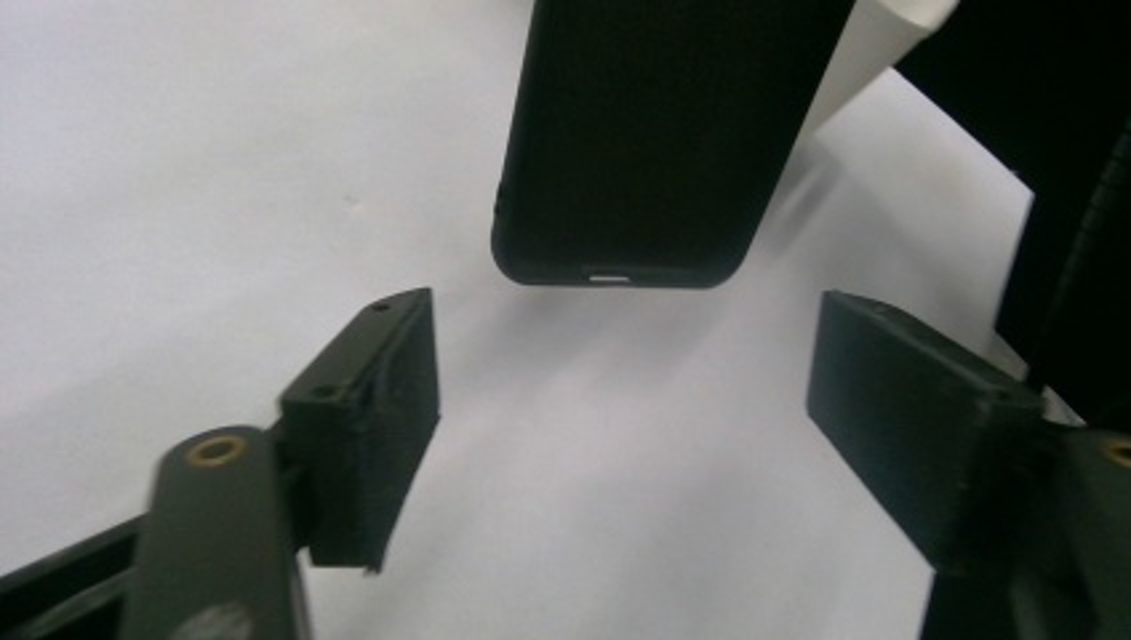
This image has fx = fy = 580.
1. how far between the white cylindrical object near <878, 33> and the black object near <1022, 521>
roughly 20.3cm
